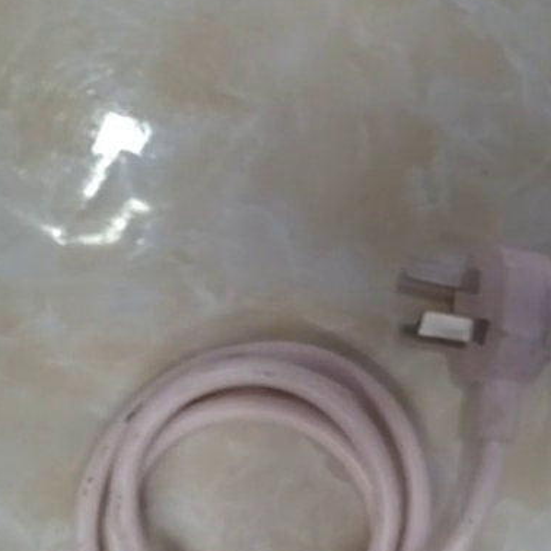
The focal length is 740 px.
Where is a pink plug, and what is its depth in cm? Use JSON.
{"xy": [496, 301], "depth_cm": 18.1}
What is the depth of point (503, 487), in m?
0.209
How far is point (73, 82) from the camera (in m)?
0.197
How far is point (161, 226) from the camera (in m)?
0.199
